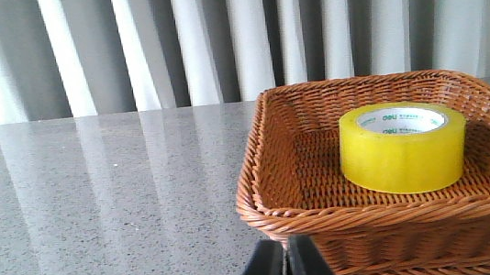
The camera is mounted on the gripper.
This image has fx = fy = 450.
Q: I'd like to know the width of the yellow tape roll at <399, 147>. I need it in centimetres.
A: About 10.6 centimetres.
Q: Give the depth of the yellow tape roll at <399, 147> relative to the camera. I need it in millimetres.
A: I'd estimate 370 millimetres.
